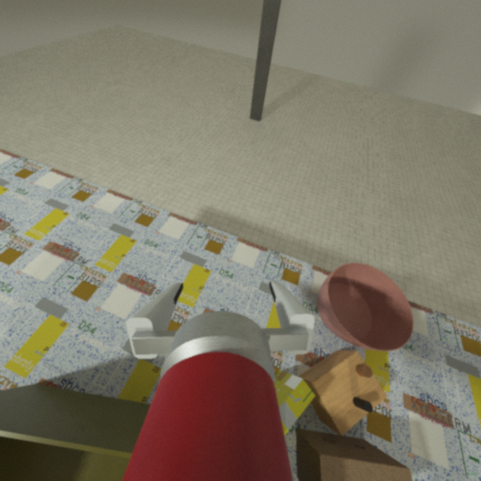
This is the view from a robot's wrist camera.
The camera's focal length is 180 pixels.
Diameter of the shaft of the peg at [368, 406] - 1.0 centimetres
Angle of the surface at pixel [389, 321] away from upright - 13°
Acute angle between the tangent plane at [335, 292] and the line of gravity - 90°
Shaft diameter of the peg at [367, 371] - 1.3 centimetres
